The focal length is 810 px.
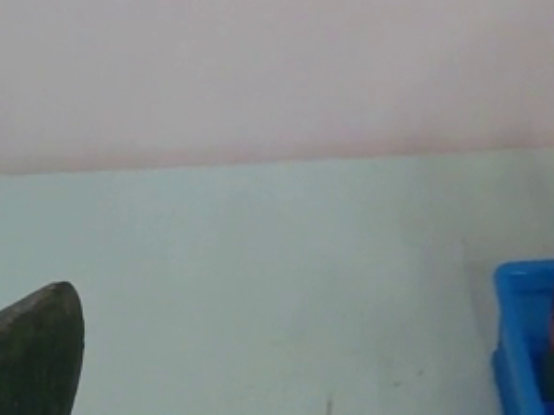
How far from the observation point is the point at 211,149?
74.6 centimetres

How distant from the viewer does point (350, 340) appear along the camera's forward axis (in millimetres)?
578

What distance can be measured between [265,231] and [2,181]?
26.2 cm

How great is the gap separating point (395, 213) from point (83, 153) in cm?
29.4

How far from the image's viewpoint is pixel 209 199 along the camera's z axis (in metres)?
0.71

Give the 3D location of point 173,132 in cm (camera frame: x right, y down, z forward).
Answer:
(-9.2, -6.8, 73.5)

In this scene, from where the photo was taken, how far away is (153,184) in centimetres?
73.5

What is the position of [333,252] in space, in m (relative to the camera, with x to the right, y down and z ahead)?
(0.046, 0.036, 0.647)

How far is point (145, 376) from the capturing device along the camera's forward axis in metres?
0.57

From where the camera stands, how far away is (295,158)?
2.438 feet

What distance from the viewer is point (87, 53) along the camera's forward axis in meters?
0.69

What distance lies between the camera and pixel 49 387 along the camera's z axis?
5.23 inches

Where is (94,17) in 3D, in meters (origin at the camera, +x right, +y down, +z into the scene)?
(-0.147, -0.154, 0.665)

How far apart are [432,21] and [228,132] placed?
0.21m

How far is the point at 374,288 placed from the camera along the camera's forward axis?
2.010 feet

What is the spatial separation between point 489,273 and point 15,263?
15.06 inches

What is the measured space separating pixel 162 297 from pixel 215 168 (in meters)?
0.16

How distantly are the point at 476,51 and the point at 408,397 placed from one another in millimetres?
298
